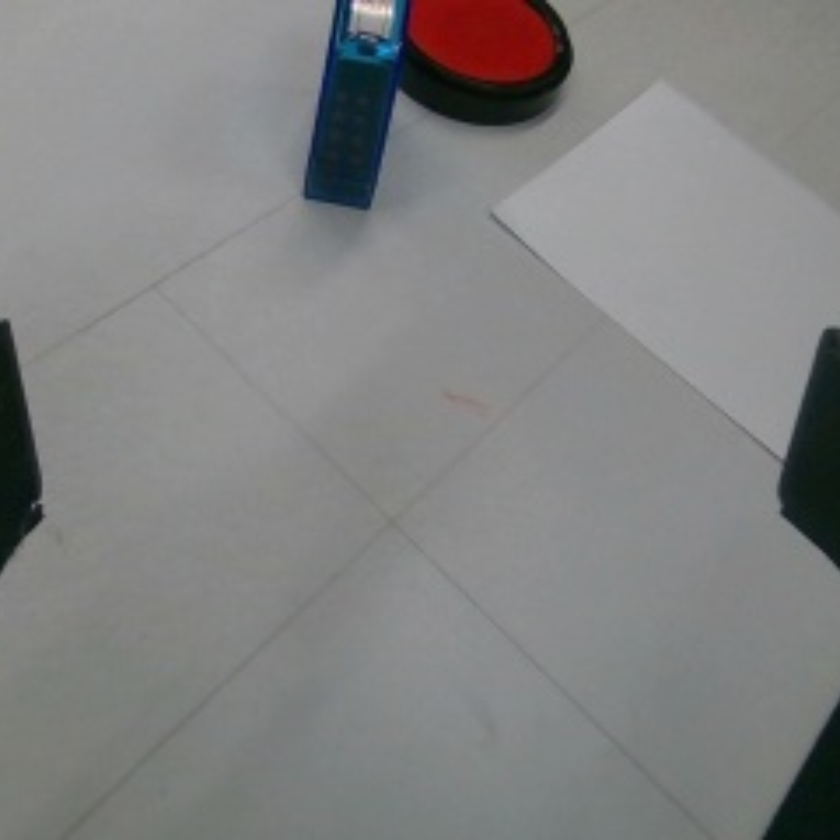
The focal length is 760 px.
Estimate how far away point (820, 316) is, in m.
0.244
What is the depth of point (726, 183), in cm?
26.6
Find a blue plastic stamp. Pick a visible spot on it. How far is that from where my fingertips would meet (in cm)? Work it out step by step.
Where the fingertips would meet: at (390, 387), depth ≈ 10.8 cm
Blue plastic stamp: at (365, 50), depth ≈ 18.9 cm
Ahead = object depth − fingertip depth = 18.9 − 10.8 = 8.1 cm
Right of the fingertips ≈ -0.3 cm
Down from the fingertips ≈ -8.8 cm
Distance = √(ahead² + right² + down²) = √(8.1² + (-0.3)² + (-8.8)²) = 12.0 cm
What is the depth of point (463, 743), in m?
0.166
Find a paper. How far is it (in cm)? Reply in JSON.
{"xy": [705, 250], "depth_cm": 24.9}
